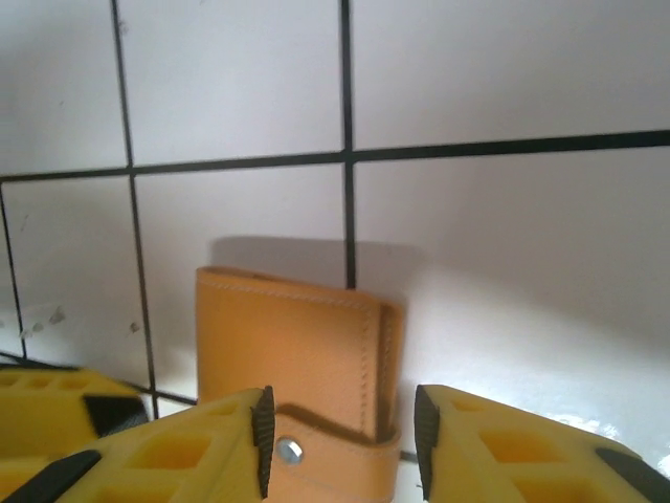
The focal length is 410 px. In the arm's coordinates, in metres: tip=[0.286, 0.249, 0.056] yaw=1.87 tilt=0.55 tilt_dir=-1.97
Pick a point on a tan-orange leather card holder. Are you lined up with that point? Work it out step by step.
Tan-orange leather card holder: pixel (325, 345)
Going straight down, the gripper lands at: (391, 358)
Gap right in the image ≈ -0.020 m
Gap up in the image ≈ 0.003 m
Image right, in the arm's axes = (cos(yaw), sin(yaw)) = (cos(1.87), sin(1.87)) = (-0.295, 0.956)
Image up, in the arm's axes = (-sin(yaw), cos(yaw)) = (-0.956, -0.295)
Move = gap right × image right + gap up × image up = -0.020 × (-0.295, 0.956) + 0.003 × (-0.956, -0.295) = (0.003, -0.020) m
Target = tip + move = (0.286, 0.249) + (0.003, -0.020) = (0.289, 0.229) m
Distance to move = √(0.003² + (-0.020)²) = 0.02022 m
Lined up (within 0.02 m)? 0.02022 ≥ 0.02, so no
